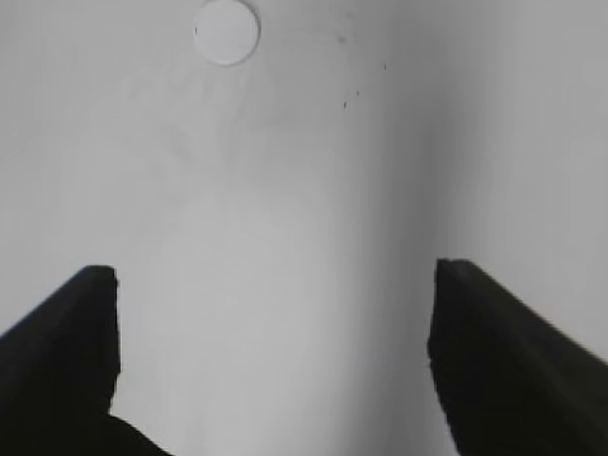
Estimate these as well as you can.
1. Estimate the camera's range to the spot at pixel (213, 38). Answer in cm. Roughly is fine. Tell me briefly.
Looks like 36 cm.
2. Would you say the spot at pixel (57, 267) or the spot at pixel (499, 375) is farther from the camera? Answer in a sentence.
It's the spot at pixel (57, 267).
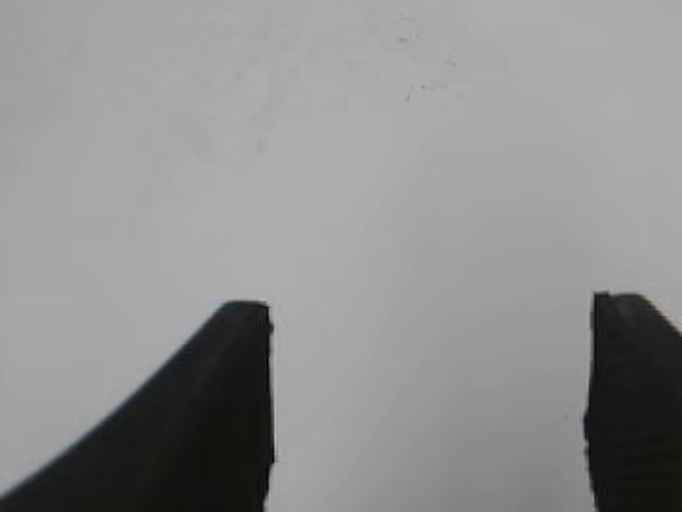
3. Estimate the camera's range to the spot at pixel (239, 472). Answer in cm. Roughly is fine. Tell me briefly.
Looks like 11 cm.
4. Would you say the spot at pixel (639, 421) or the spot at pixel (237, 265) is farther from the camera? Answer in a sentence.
It's the spot at pixel (237, 265).
